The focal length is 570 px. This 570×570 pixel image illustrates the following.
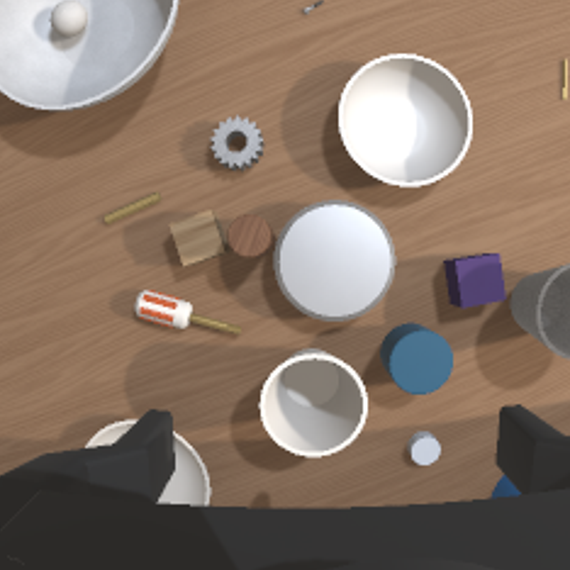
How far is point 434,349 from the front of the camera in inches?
15.00

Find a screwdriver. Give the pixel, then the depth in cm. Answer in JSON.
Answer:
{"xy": [176, 313], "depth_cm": 40.8}

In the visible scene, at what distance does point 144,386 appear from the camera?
0.433 metres

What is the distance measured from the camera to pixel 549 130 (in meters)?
0.414

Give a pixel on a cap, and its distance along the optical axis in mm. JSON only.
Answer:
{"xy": [425, 449], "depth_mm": 415}

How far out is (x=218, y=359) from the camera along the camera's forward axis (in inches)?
16.95

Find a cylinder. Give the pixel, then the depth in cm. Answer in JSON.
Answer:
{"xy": [252, 237], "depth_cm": 36.0}

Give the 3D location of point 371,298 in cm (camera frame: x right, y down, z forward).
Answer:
(6.0, 0.9, 39.0)

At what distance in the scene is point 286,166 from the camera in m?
0.421

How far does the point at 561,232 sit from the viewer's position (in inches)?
16.46

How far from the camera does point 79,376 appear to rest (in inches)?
17.11

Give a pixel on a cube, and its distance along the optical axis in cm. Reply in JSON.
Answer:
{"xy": [200, 237], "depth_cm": 39.4}

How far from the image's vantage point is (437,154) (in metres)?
0.408

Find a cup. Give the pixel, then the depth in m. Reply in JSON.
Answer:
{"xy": [313, 403], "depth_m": 0.426}

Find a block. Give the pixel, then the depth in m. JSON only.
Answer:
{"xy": [476, 281], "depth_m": 0.388}
